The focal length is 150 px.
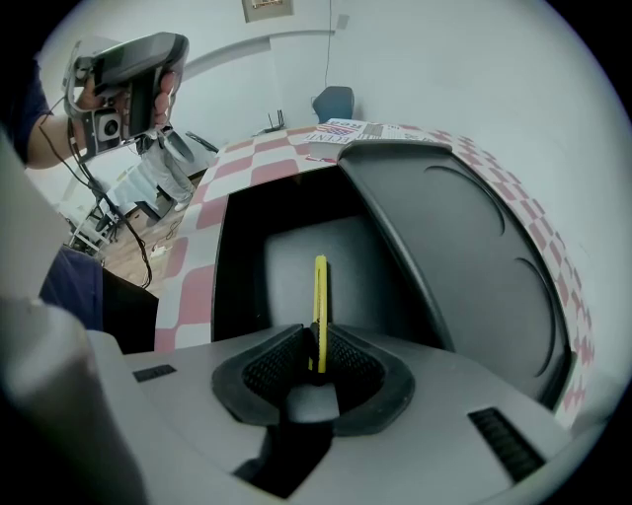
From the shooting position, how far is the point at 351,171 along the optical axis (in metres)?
0.104

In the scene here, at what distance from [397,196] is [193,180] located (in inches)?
115.66

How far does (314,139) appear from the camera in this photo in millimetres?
220

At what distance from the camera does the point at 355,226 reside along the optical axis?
0.509 feet

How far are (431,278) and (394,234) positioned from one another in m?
0.030

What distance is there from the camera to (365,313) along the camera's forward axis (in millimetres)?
114

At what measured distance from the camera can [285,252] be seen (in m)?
0.148

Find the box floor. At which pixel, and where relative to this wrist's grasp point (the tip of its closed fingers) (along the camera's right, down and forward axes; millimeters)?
[287, 265], offset (-18, -38, 35)

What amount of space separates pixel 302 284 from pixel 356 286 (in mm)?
48

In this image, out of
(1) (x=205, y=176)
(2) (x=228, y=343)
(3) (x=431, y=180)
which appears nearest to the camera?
(2) (x=228, y=343)

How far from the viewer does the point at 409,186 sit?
3.66 inches

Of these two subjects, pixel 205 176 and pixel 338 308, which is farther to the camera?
pixel 205 176

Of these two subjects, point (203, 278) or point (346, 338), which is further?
point (203, 278)

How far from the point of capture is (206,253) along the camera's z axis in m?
0.162

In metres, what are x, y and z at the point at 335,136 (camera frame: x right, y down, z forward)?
(0.038, -0.200, 0.223)

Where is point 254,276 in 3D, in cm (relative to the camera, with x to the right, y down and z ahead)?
(-5.8, 2.6, 13.9)

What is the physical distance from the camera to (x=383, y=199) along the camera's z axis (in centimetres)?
8.8

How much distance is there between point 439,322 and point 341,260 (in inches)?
3.75
